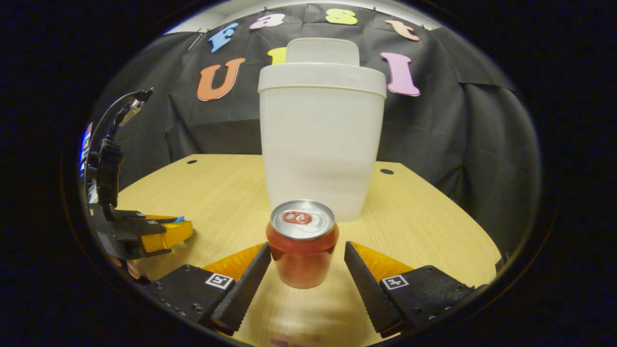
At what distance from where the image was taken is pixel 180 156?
74.4 centimetres

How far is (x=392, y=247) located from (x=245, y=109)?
0.805m

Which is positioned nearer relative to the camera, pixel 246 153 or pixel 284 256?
pixel 284 256

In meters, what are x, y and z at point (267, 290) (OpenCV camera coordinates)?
(-0.053, 0.158, 0.136)

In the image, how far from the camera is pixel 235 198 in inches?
13.35

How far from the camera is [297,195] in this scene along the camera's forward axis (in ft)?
0.908

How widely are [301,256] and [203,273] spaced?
7.8cm

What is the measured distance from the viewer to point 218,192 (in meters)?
0.360

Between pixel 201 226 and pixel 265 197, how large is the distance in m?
0.170

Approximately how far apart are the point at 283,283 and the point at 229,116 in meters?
0.805

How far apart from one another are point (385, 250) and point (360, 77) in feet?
0.989

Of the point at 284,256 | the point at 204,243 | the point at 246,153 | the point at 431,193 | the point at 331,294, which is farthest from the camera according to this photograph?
the point at 246,153

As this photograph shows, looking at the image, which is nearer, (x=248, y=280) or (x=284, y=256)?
(x=248, y=280)

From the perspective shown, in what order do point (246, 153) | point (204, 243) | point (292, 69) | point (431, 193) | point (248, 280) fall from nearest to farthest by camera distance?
point (248, 280) < point (292, 69) < point (204, 243) < point (431, 193) < point (246, 153)

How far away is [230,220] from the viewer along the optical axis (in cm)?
26.0

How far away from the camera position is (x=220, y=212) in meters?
0.279

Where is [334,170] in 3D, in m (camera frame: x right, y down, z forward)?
(0.037, -0.014, 0.241)

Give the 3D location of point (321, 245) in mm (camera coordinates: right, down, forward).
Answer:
(9, 60, 111)

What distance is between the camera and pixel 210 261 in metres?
0.158

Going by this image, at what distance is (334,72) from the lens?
0.162 m

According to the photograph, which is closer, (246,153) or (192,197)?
(192,197)

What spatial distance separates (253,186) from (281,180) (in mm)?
179

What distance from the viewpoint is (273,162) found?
0.249m
